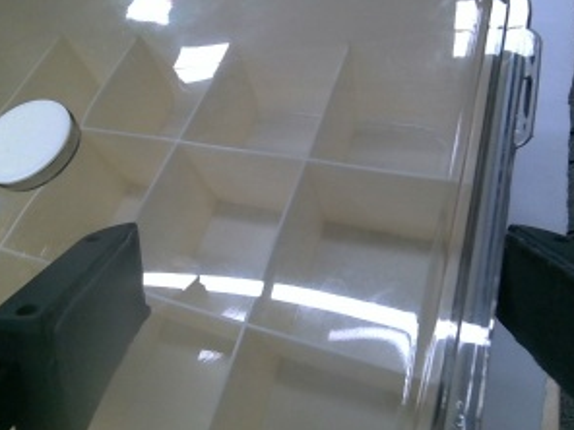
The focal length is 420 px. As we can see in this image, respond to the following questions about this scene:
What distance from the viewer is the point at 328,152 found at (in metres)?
0.18

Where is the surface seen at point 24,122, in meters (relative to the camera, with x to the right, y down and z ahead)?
(-0.092, -0.032, 0.145)

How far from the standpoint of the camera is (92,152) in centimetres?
20.4

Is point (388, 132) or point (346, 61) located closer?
point (346, 61)

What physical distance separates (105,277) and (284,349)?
8.8 cm

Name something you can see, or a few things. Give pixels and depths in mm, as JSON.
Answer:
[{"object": "white round disc", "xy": [24, 146], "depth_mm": 139}]

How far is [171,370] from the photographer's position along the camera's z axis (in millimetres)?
175

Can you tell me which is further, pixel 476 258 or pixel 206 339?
pixel 206 339

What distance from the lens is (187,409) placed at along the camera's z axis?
0.17 m

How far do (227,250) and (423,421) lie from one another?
129 mm

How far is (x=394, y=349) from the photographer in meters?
0.16

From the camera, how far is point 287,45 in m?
0.19

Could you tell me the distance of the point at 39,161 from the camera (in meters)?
0.14

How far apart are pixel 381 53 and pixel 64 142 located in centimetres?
12.7

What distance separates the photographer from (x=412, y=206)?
15.9 centimetres

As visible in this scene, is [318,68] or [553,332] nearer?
[553,332]

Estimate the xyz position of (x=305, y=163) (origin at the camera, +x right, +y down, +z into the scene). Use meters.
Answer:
(0.007, -0.019, 0.156)

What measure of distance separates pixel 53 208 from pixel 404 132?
0.549 ft
